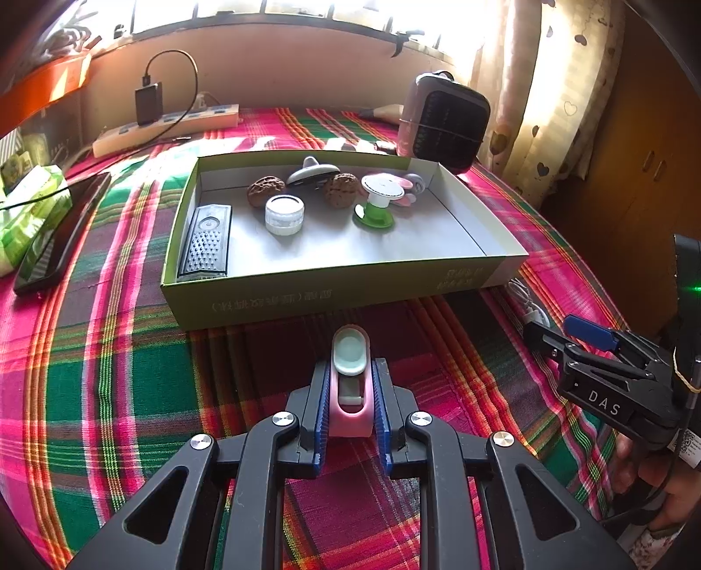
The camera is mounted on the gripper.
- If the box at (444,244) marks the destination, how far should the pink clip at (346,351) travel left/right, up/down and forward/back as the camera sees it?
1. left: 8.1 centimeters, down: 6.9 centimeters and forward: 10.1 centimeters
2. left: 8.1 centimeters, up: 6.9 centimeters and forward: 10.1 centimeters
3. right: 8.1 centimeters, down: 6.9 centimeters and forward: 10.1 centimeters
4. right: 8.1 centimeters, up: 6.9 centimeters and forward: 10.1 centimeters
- 4.
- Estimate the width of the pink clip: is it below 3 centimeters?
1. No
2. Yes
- 2.
